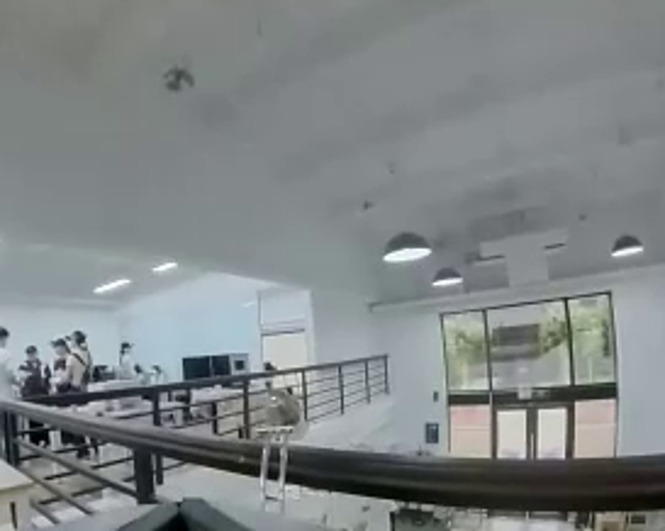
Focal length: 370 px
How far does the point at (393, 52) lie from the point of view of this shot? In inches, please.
134.5 inches.

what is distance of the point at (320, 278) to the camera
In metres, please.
6.115 metres.

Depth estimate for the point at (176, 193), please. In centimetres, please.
340.6 centimetres.

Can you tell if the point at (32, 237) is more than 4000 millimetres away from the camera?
No.

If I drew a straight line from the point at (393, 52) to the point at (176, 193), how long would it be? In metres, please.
2.449 metres.

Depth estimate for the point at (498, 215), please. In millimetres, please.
7218 millimetres.

